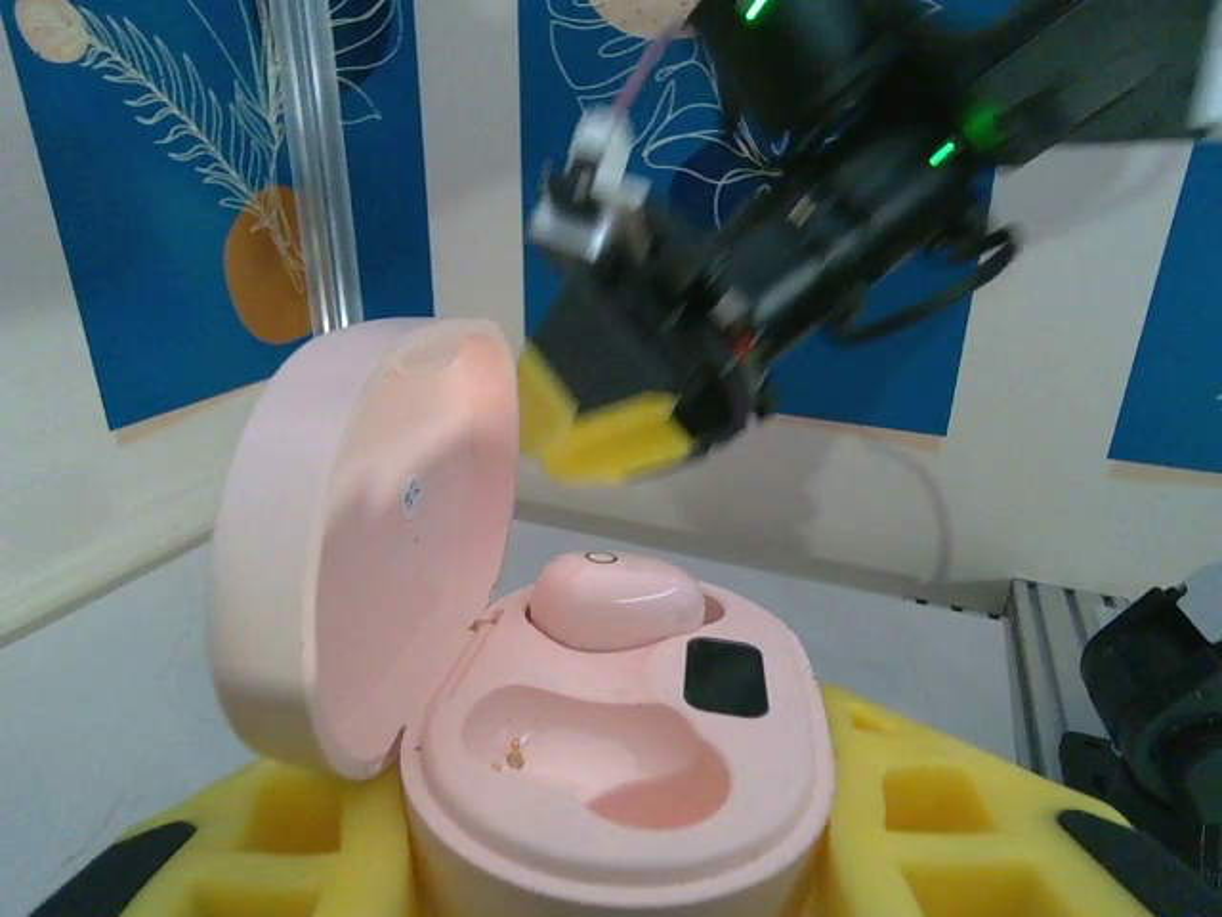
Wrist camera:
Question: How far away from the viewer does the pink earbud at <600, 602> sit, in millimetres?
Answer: Close to 92mm.

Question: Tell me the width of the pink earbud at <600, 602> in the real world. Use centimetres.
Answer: Somewhere near 1.3cm.

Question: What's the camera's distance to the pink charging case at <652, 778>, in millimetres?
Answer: I'd estimate 75mm.

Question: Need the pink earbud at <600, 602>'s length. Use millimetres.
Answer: It's 22mm long.

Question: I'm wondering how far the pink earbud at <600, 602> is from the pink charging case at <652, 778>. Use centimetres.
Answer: My estimate is 2.3cm.

